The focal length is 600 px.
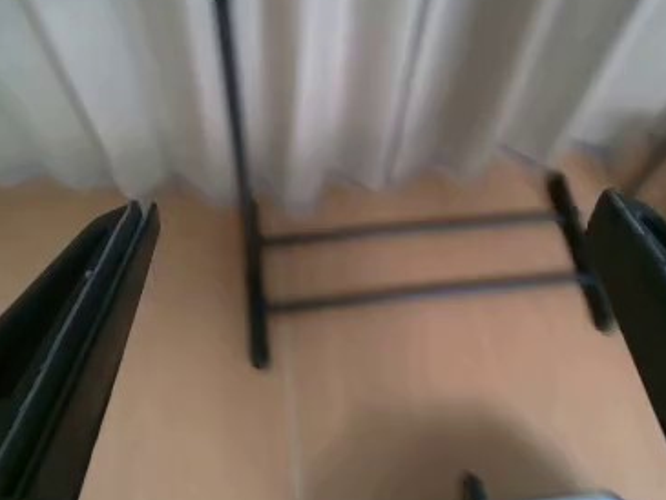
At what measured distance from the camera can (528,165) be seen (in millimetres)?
1503

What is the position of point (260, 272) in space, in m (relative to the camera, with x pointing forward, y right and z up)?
(1.290, -0.158, -0.046)

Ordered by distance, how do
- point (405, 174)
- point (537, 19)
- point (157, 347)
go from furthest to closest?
1. point (405, 174)
2. point (157, 347)
3. point (537, 19)

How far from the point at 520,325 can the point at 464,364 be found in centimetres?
15.9

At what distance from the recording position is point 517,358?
1.27 meters

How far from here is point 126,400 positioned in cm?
118.5

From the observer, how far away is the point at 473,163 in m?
1.43

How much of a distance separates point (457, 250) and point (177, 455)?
0.74 m

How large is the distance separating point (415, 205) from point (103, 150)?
71.3 cm

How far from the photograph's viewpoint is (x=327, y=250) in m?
1.37

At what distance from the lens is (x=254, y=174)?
140.4 centimetres

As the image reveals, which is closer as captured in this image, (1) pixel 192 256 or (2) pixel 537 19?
(2) pixel 537 19

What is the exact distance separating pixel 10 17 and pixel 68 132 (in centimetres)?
30.9

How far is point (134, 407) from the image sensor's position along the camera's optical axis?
1.18 metres

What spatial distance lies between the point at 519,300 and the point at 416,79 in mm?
540

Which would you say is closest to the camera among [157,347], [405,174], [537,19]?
[537,19]

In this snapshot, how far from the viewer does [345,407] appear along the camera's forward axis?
1.20 metres

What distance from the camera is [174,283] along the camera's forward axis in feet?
4.32

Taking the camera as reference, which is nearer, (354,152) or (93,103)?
(93,103)

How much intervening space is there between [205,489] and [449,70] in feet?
3.07

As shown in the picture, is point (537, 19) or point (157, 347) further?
point (157, 347)

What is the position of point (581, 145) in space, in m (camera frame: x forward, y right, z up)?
(1.535, 0.634, 0.271)

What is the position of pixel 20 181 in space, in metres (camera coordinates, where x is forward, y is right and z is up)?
(1.418, -0.748, 0.165)
